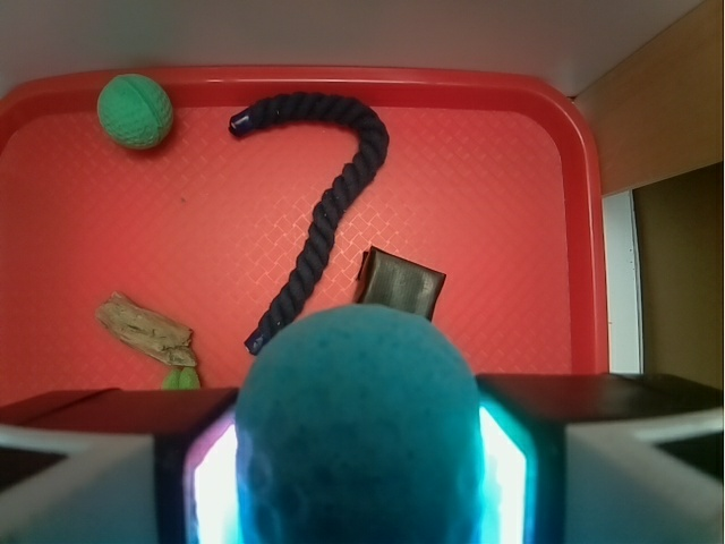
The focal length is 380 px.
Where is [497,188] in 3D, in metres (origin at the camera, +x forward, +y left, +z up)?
(0.237, -0.099, 0.057)

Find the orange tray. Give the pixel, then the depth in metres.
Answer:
(477, 181), 0.236 metres

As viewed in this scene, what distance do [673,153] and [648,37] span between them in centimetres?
6.6

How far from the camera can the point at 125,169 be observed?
215 mm

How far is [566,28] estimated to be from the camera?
0.18 metres

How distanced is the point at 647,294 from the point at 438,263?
150 mm

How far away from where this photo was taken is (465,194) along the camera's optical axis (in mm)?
235

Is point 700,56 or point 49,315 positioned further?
point 49,315

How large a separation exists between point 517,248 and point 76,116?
0.28 m

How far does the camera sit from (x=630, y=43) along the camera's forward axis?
0.616 feet

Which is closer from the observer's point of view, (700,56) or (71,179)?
(700,56)

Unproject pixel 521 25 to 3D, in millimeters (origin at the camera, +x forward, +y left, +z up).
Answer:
(185, -93, 133)

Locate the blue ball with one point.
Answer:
(357, 425)

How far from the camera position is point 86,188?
213mm

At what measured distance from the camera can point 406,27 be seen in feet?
0.62

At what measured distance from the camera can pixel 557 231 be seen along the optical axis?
240 mm

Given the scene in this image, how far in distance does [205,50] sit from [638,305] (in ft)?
1.04

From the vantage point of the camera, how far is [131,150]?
0.22 meters
